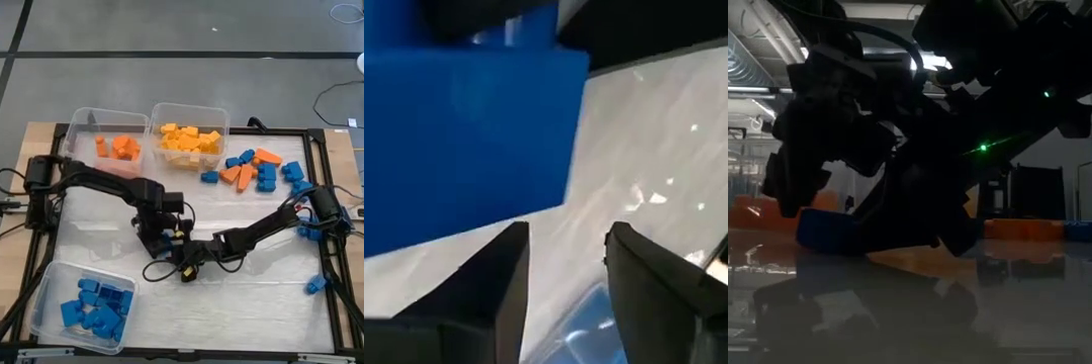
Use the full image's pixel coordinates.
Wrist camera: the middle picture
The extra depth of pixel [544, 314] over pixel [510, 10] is 0.155 m.
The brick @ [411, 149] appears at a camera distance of 0.076 m.
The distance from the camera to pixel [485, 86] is 0.080 m.
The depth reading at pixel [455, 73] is 0.074 m.
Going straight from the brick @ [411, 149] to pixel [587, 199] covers 0.113 m.
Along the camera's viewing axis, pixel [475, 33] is 0.076 m out.
